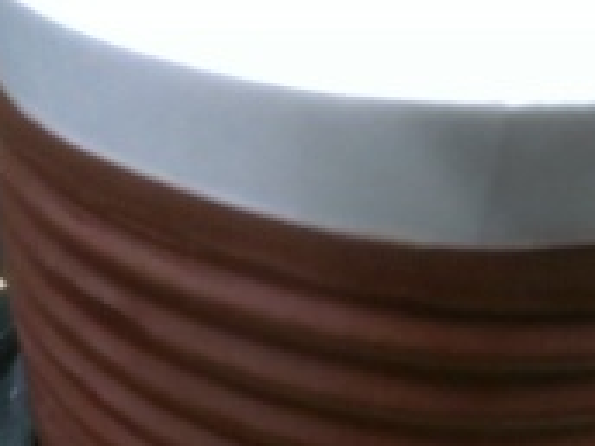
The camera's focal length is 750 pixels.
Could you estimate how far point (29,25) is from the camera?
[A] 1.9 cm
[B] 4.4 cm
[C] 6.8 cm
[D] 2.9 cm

[B]

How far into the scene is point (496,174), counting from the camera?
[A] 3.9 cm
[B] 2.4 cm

[A]

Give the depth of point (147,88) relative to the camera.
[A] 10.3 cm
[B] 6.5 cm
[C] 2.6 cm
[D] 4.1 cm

[D]

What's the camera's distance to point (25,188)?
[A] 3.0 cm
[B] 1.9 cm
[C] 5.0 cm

[C]

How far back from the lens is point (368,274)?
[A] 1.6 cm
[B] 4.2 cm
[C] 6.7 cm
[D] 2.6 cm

[B]

